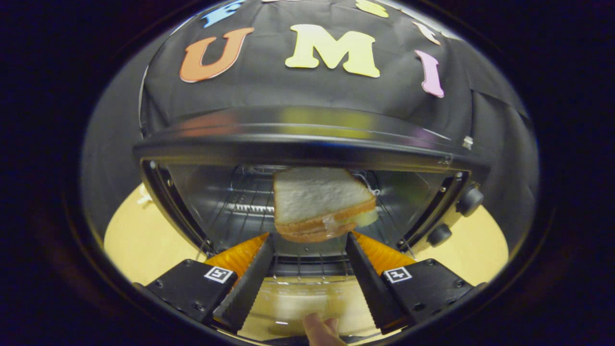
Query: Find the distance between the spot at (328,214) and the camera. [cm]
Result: 13.1
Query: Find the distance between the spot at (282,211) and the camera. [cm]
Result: 14.2
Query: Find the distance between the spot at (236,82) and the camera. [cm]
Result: 36.3
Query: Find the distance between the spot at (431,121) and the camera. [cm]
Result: 48.2
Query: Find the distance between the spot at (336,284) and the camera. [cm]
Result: 13.9
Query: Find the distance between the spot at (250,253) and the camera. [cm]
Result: 10.6
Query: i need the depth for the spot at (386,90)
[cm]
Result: 42.0
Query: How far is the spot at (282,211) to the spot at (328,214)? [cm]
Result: 4.3
